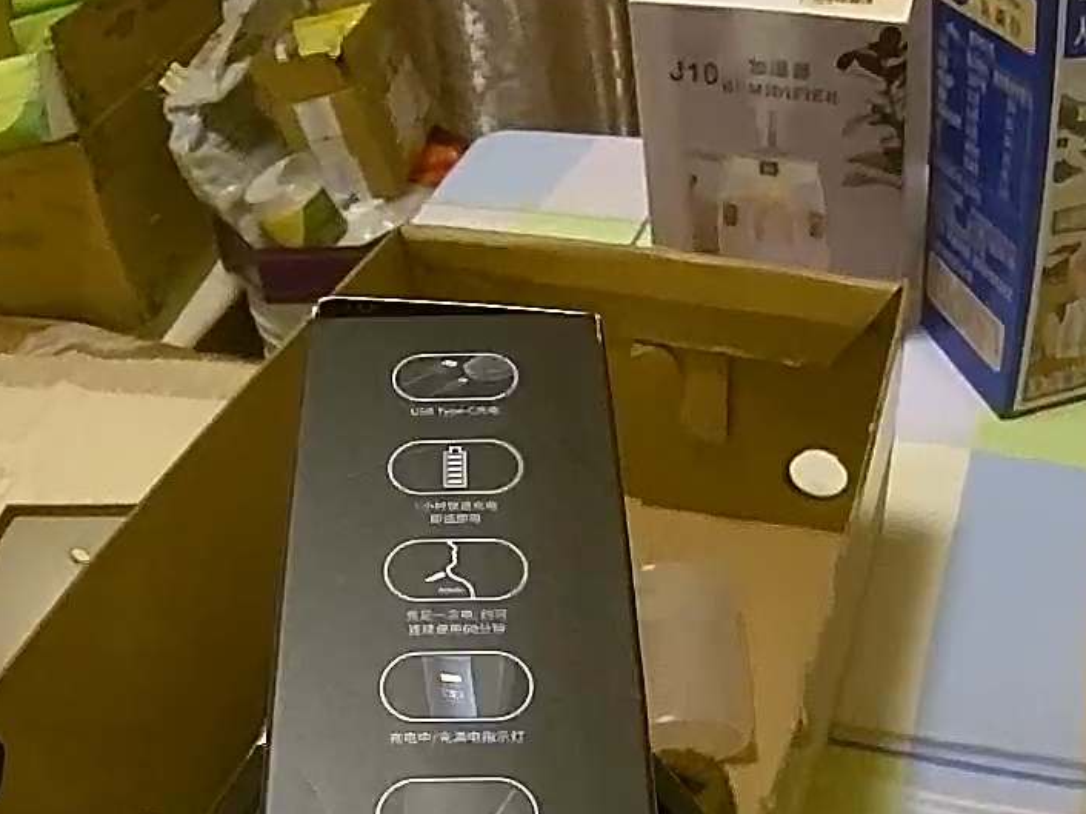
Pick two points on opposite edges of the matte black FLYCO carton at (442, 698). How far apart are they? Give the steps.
Actual span ≈ 3.7 cm
Edges: (274, 698), (640, 698)
Span in pixels = 640 − 274 = 366 px
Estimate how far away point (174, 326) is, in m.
1.322
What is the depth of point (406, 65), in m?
1.250
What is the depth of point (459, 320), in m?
0.148
